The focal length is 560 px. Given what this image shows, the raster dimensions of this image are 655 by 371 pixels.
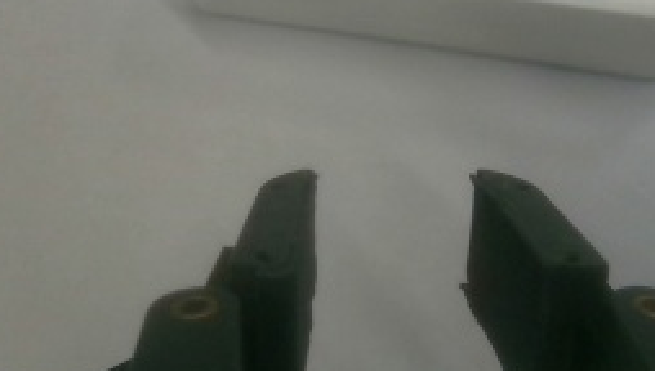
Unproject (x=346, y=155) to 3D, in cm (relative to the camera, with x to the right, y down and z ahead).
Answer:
(0.6, -0.9, 17.1)

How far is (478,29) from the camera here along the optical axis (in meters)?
0.167

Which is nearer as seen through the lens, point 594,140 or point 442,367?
point 442,367

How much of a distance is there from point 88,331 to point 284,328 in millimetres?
105

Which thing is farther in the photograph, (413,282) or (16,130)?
(16,130)

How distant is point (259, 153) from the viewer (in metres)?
0.174

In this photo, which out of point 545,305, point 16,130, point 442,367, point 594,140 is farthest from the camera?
point 16,130

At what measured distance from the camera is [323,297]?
15.4 centimetres

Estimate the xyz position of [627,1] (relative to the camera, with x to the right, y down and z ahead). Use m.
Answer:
(0.081, -0.050, 0.148)

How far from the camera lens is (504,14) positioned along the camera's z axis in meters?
0.159

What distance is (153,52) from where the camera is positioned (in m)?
0.194

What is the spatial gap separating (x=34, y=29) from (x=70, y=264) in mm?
93

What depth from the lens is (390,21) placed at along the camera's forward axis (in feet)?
0.572

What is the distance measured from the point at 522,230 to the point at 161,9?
0.543ft

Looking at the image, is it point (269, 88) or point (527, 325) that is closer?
point (527, 325)

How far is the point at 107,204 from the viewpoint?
0.564 ft

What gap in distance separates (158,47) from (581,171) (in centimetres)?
14.3

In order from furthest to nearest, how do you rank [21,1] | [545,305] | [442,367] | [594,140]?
1. [21,1]
2. [594,140]
3. [442,367]
4. [545,305]

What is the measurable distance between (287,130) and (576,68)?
93 mm

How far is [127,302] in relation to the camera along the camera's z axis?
159 mm

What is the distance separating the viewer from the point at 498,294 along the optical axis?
8.7cm

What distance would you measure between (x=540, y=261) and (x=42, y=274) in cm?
14.5

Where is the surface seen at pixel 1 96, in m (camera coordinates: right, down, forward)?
(-0.111, -0.030, 0.192)
